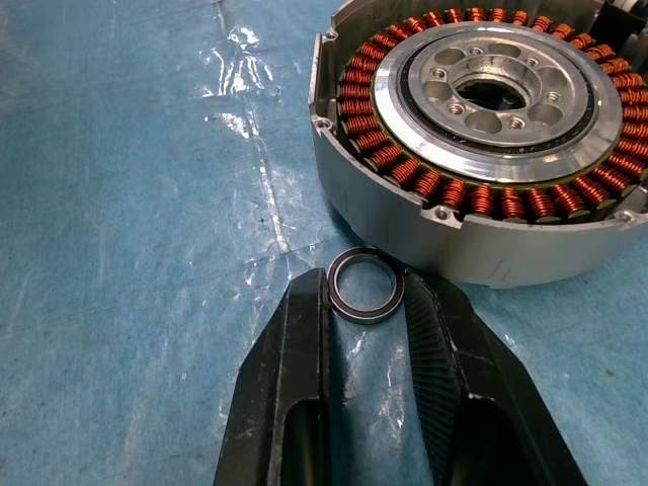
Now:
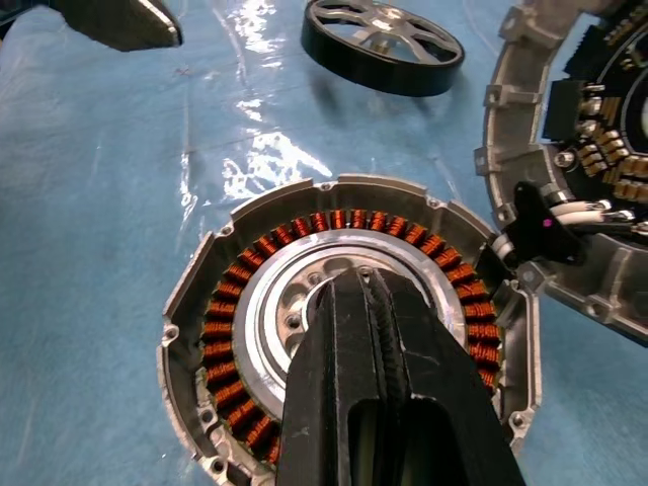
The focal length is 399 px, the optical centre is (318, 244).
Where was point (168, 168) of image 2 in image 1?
[199, 18]
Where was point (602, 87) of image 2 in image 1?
out of view
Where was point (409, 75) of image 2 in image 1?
out of view
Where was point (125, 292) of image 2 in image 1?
[177, 130]
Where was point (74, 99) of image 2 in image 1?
out of view
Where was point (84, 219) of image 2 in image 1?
[115, 70]
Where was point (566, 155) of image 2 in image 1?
out of view
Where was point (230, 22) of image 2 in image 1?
out of view
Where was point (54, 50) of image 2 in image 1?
out of view
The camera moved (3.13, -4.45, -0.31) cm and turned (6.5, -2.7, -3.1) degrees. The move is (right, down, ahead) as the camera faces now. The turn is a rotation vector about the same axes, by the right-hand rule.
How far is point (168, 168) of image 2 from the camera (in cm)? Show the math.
In image 1: (199, 18)
Lens distortion: small
With the camera's turn undone = (199, 18) rotated by (-6.5, 2.7, 3.1) degrees = (235, 72)
Parallax in y = 72 − 168 = -96 px
Pixels from centre = 72 − 244 = -172 px
Depth = (focal length × move down − pixels from centre × move ahead) / parallax = (399 × (-4.45) − (-172) × (-0.31)) / (-96) = (-1775.55 − 53.32) / (-96) = -1828.87 / (-96) = 19.1 cm
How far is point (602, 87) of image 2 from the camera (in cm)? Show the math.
In image 1: out of view, so can't triangulate
Depth ≈ 9.1 cm
